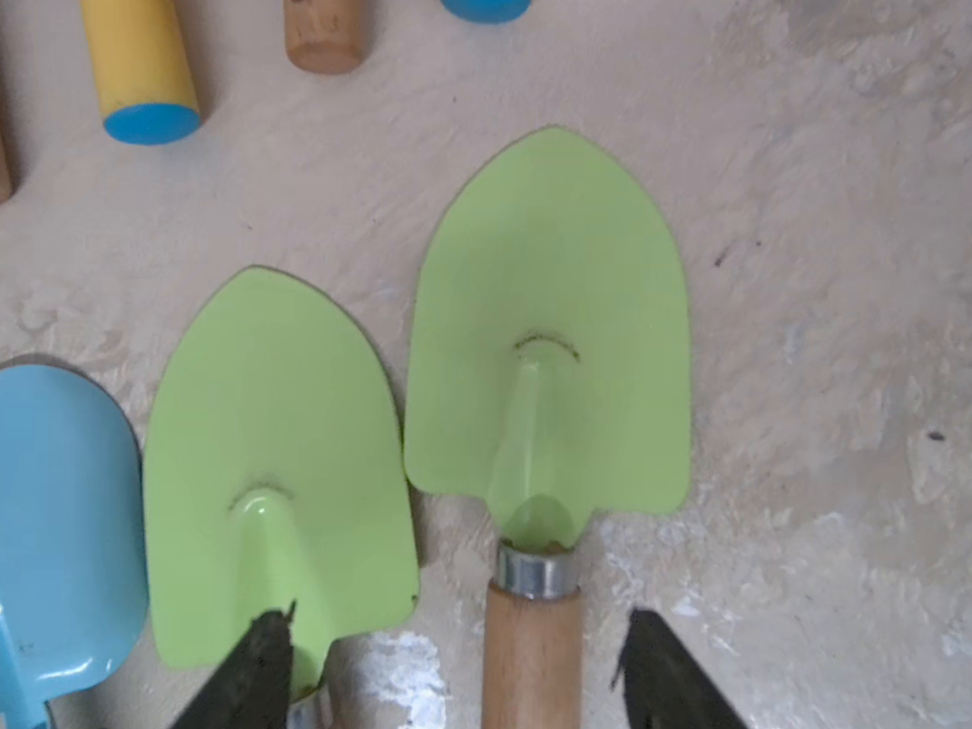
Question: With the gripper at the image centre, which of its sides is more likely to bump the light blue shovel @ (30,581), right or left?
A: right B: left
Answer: B

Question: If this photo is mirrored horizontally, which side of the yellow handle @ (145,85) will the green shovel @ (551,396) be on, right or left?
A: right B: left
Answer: B

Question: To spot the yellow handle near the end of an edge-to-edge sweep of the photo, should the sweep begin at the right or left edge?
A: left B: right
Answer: B

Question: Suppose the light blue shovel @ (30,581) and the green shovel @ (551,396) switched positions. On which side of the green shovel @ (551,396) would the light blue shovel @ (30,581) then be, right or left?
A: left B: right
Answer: B

